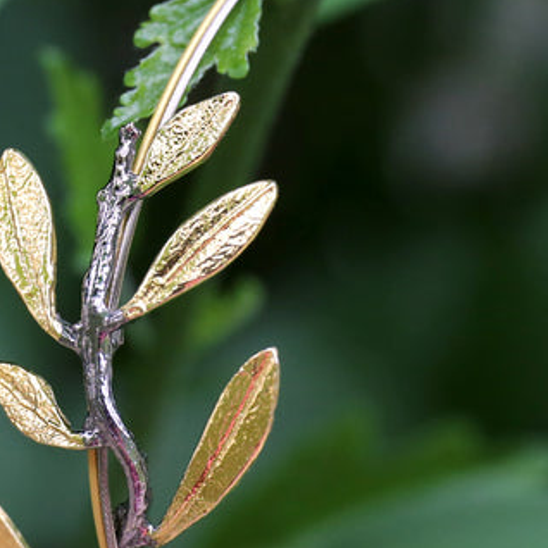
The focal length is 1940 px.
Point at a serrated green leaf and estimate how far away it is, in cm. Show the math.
Position in the image: (78, 145)
Endpoints: (61, 50), (87, 266)
Size in pixels = √((87 − 61)² + (266 − 50)²) = 218 px
Actual size ≈ 1.5 cm
Depth = focal length × actual size ÷ size in pixels = 1940 × 1.5 ÷ 218 = 13.3 cm
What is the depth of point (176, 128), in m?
0.12
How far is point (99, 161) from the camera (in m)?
0.13
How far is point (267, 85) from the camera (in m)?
0.13
